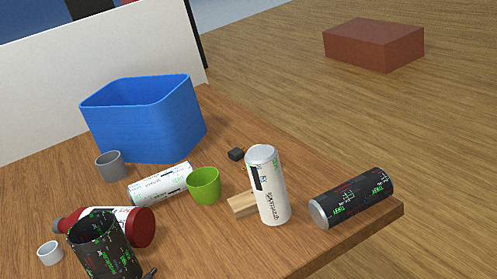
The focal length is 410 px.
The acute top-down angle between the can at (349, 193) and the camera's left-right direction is 25°.
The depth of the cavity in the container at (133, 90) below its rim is 0.146 meters.
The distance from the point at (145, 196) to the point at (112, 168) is 0.167 meters.
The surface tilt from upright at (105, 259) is 0°.
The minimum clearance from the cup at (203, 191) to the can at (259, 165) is 0.100 meters.
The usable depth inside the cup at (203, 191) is 0.044 meters.
